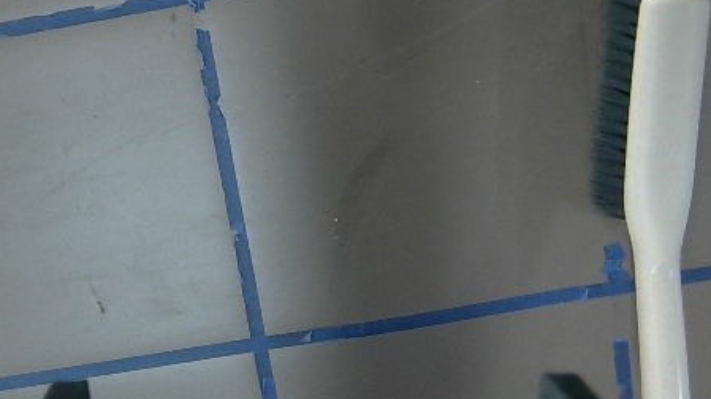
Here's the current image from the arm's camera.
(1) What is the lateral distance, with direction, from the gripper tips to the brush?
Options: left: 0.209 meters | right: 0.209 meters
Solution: right: 0.209 meters
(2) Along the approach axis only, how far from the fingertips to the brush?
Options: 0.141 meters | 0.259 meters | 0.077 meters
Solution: 0.259 meters
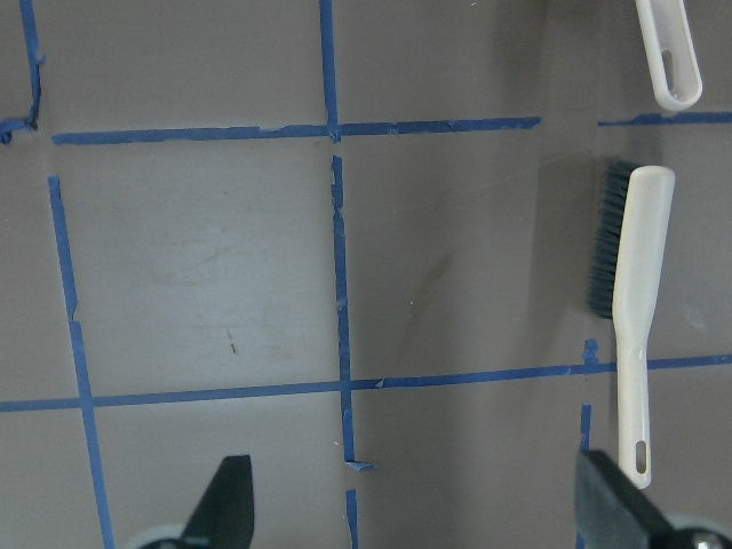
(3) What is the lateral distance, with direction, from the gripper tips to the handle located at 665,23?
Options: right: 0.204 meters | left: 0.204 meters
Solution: right: 0.204 meters
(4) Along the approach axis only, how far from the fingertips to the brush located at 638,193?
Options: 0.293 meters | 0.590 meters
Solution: 0.293 meters
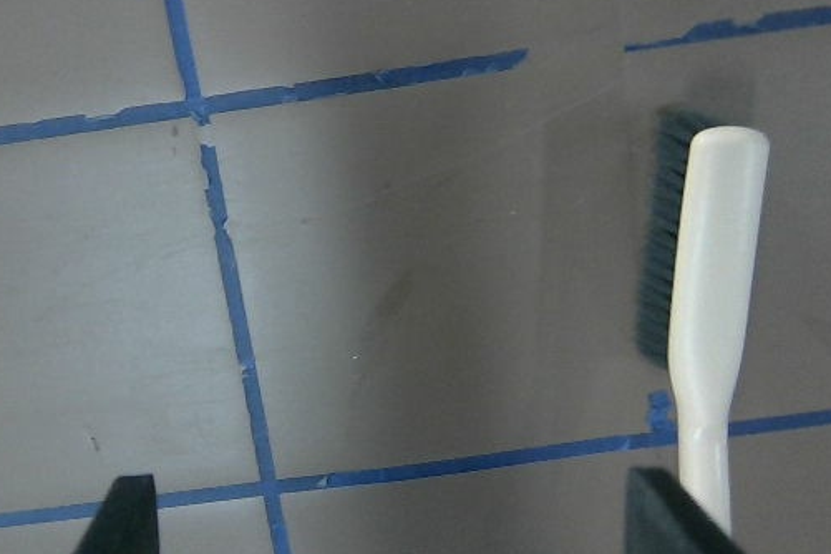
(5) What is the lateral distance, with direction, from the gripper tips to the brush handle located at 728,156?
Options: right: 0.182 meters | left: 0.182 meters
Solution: right: 0.182 meters
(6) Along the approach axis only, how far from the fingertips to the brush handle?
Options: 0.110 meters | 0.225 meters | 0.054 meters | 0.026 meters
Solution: 0.225 meters
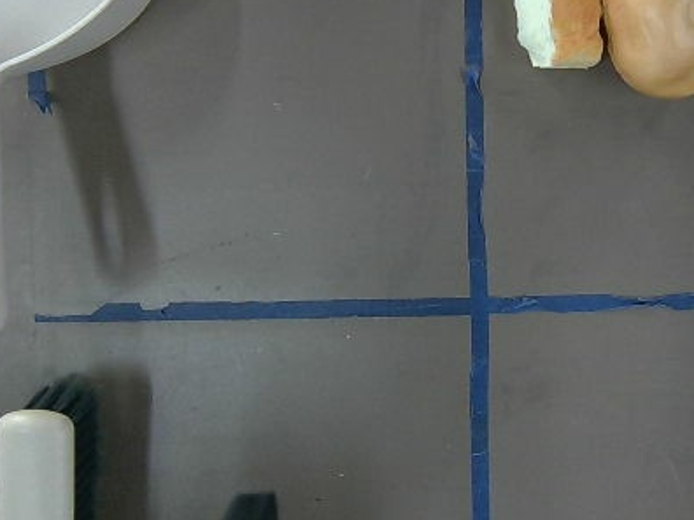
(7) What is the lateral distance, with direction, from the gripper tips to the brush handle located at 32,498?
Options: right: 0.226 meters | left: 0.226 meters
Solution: left: 0.226 meters
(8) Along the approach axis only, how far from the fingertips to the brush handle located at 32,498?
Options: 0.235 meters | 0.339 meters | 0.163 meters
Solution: 0.235 meters
